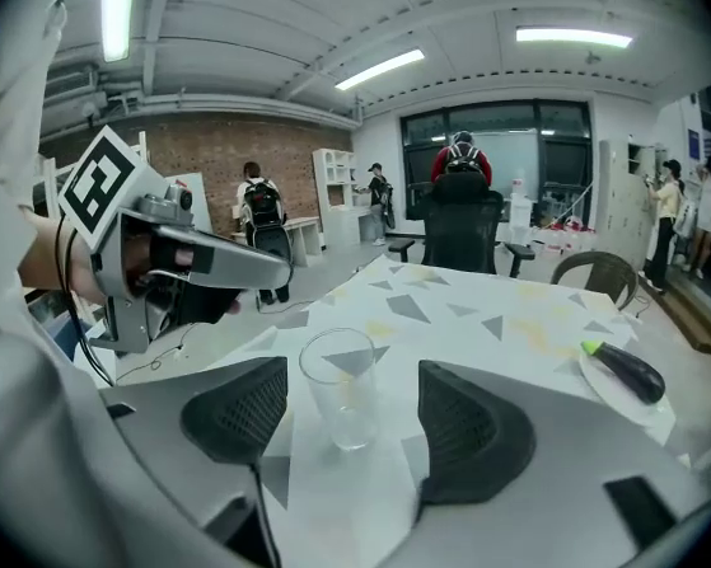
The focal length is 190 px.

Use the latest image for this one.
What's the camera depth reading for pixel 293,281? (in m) 2.50 m, roughly.
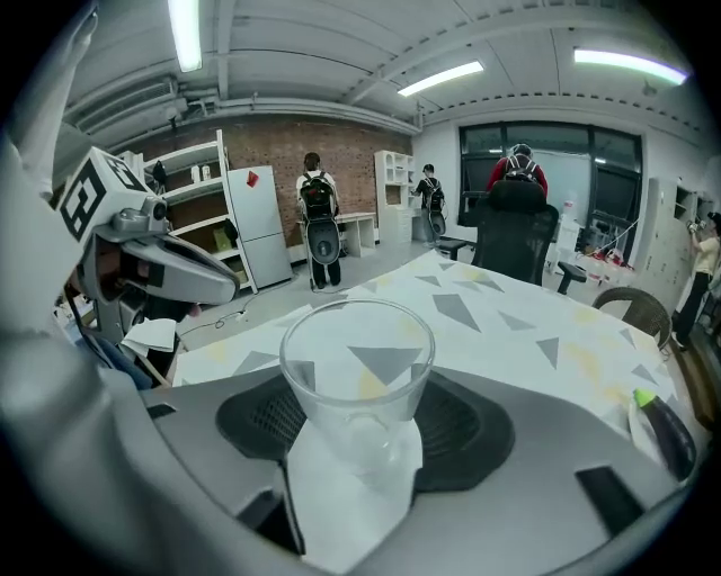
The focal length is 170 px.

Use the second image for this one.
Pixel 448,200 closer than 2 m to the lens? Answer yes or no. No.
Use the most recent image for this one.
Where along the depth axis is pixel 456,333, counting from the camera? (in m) Around 0.24 m.
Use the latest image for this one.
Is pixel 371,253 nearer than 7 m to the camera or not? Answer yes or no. Yes.
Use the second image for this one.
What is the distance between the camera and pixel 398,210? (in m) 3.03 m, roughly.
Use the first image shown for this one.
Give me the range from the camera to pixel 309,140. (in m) Close to 2.97 m.
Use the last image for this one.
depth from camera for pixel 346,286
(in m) It's about 2.05 m away.
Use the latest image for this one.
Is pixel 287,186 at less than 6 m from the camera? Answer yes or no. Yes.
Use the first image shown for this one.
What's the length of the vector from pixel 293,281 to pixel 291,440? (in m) I get 2.45 m.
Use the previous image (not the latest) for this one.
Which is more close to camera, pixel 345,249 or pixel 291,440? Pixel 291,440, by the look of it.
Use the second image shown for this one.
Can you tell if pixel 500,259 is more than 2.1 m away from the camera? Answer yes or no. No.
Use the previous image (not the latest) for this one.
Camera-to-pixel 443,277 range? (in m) Roughly 0.51 m from the viewpoint.
